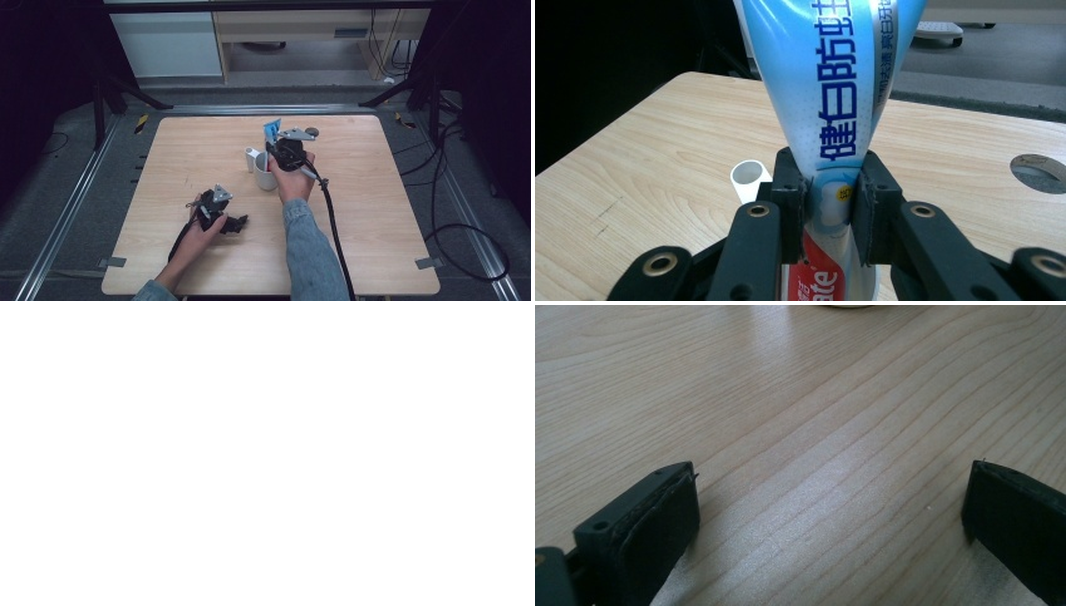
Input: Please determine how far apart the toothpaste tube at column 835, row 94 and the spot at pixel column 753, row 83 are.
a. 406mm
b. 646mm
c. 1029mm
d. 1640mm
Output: a
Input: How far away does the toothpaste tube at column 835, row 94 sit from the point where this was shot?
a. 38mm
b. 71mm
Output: b
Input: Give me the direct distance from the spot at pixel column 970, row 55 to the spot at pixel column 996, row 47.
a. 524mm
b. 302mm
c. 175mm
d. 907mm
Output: c
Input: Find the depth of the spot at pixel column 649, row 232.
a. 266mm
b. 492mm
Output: a
